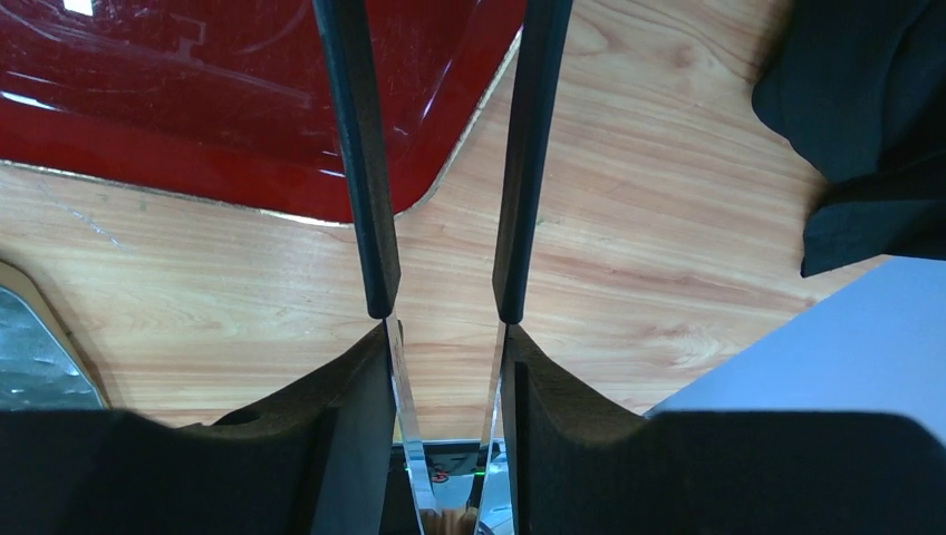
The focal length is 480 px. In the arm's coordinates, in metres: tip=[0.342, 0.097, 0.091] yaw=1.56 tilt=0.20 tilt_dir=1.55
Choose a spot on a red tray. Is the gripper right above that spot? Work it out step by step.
Red tray: pixel (165, 91)
Going straight down, the gripper lands at: (420, 184)
Error right in the image: about -0.073 m
Error up in the image: about 0.051 m
Image right, in the arm's axes = (cos(yaw), sin(yaw)) = (cos(1.56), sin(1.56)) = (0.011, 1.000)
Image up, in the arm's axes = (-sin(yaw), cos(yaw)) = (-1.000, 0.011)
Move = error right * image right + error up * image up = -0.073 * (0.011, 1.000) + 0.051 * (-1.000, 0.011) = (-0.052, -0.072) m
Goal = tip + move = (0.342, 0.097) + (-0.052, -0.072) = (0.290, 0.025) m
Distance to move = sqrt((-0.052)^2 + (-0.072)^2) = 0.089 m
Lined up (within 0.02 m)? 0.089 >= 0.02, so no
